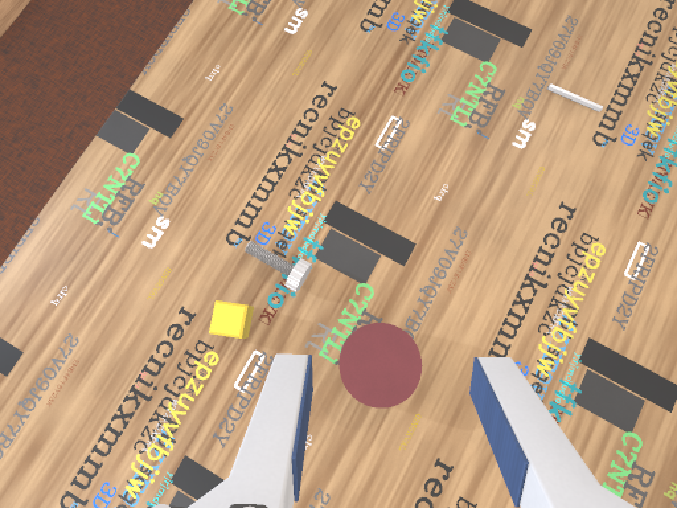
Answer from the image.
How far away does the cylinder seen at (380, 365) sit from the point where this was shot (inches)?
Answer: roughly 8.5 in
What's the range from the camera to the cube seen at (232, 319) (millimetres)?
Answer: roughly 224 mm
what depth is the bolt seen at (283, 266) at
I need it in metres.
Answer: roughly 0.236 m
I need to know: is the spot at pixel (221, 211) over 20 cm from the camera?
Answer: yes
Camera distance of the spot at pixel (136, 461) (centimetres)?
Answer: roughly 22.9 cm
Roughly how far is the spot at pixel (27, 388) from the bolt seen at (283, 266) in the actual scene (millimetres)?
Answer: roughly 167 mm
